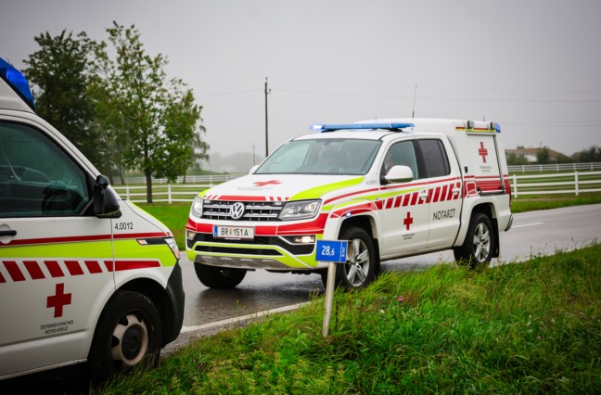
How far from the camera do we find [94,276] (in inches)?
206

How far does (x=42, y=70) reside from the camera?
56.5m

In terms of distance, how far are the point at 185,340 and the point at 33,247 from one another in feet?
8.73

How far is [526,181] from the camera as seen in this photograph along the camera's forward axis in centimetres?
6469

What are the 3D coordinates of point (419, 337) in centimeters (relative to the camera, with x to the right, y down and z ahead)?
(92, 108, 629)

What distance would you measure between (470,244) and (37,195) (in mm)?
7940

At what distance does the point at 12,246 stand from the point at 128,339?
3.96 ft

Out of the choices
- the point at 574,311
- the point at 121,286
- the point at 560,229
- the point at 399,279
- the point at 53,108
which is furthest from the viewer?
the point at 53,108

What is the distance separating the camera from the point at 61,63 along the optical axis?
5678 cm

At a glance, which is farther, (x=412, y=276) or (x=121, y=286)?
(x=412, y=276)

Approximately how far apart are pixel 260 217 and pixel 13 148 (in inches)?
170

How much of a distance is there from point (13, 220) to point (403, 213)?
20.7 ft

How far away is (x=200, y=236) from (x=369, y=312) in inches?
116

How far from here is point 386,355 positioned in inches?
241

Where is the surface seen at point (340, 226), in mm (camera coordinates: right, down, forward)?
(456, 330, 9258)

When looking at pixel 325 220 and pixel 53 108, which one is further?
pixel 53 108

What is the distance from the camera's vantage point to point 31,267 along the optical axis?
4.78 metres

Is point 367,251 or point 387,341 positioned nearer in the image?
point 387,341

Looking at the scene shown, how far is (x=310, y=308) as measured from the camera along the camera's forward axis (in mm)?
7574

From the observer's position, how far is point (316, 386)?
5371 mm

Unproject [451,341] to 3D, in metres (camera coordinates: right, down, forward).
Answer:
(1.17, 1.12, 6.33)

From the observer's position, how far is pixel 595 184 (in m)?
54.9

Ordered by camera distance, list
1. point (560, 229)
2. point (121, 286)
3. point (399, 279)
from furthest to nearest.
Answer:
1. point (560, 229)
2. point (399, 279)
3. point (121, 286)
